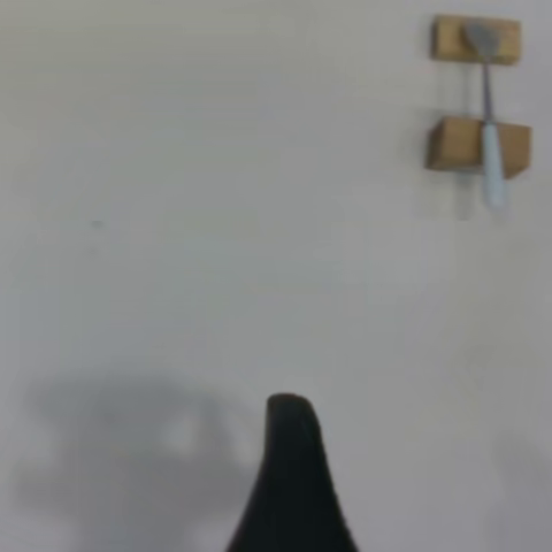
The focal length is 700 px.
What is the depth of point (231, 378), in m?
0.482
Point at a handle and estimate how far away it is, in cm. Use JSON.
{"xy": [495, 183], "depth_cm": 47.1}
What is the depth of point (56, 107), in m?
0.530
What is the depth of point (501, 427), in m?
0.471
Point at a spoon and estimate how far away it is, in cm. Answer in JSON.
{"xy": [484, 37], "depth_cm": 51.7}
